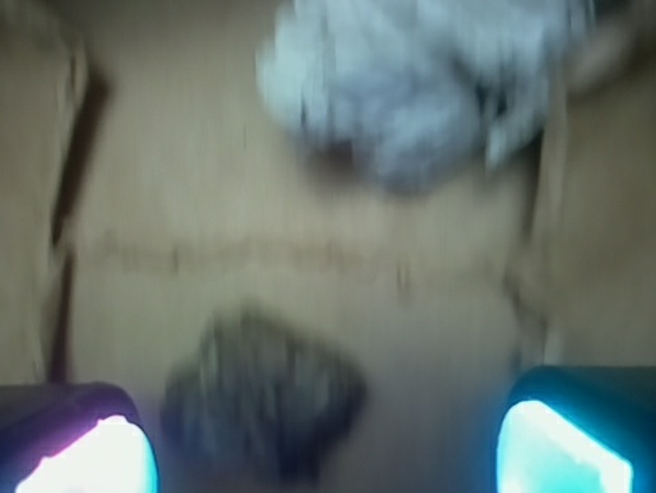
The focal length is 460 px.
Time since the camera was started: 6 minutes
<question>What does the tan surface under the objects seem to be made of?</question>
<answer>Cardboard</answer>
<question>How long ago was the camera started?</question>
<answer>The camera was started 6 minutes ago.</answer>
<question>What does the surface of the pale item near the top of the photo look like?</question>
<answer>It looks crumpled and uneven, with lighter and darker patches.</answer>
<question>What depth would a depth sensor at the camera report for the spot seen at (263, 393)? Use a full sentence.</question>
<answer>From the look of it, the spot seen at (263, 393) is 0.080 metres from the camera.</answer>
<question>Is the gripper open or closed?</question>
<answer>The gripper is open, with a wide gap between its two fingers.</answer>
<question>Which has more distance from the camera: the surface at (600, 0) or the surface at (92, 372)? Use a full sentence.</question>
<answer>Ranking the surface at (92, 372) and the surface at (600, 0) by depth, the farther comes out as the surface at (92, 372).</answer>
